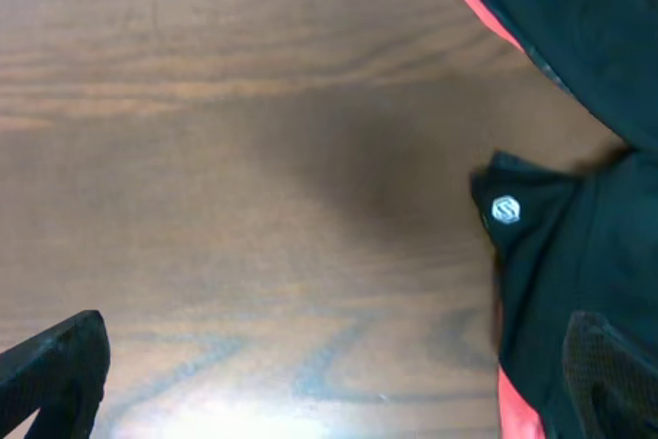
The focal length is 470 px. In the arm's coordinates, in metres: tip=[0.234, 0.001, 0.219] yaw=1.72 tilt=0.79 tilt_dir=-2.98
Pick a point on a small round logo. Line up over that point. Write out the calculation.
Small round logo: pixel (506, 210)
Where the gripper would land: (338, 353)
Gap right in the picture: about 0.117 m
Gap up in the picture: about 0.095 m
Picture right, in the arm's axes = (cos(yaw), sin(yaw)) = (cos(1.72), sin(1.72)) = (-0.149, 0.989)
Picture up, in the arm's axes = (-sin(yaw), cos(yaw)) = (-0.989, -0.149)
Move = gap right * picture right + gap up * picture up = 0.117 * (-0.149, 0.989) + 0.095 * (-0.989, -0.149) = (-0.111, 0.102) m
New position = tip + move = (0.234, 0.001) + (-0.111, 0.102) = (0.123, 0.103) m
Length of the move = sqrt((-0.111)^2 + 0.102^2) = 0.151 m
Lined up before moving (within 0.02 m)? 0.151 >= 0.02, so no
